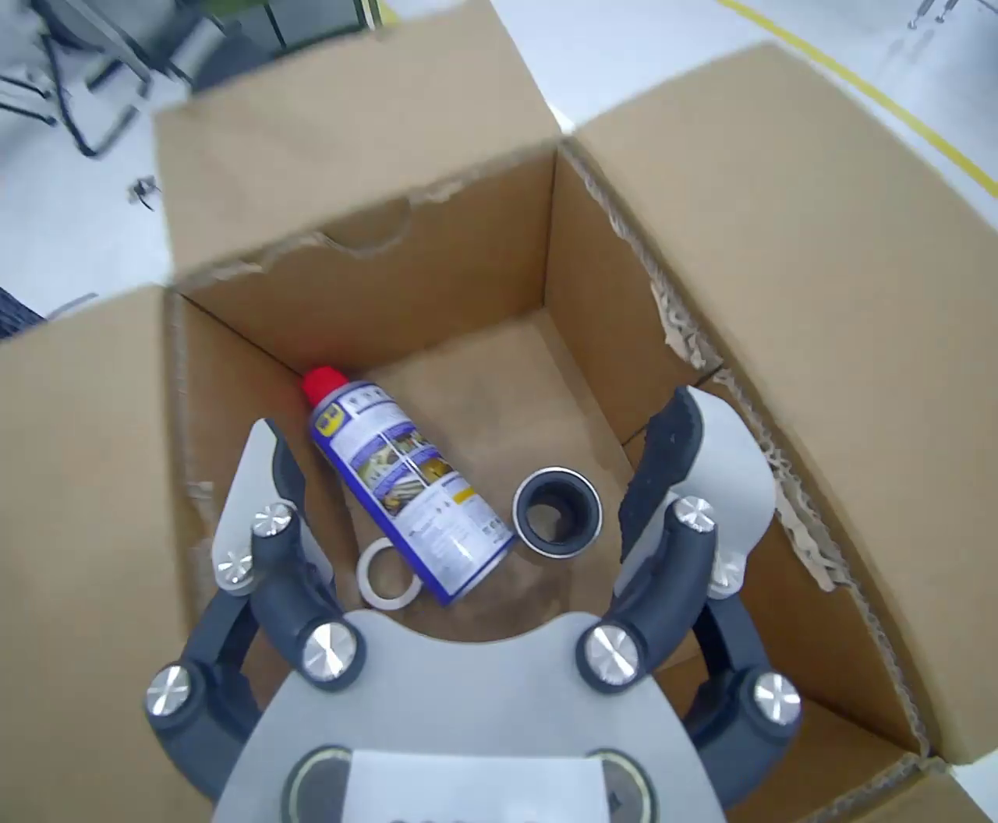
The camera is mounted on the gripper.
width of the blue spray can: 2.3 inches
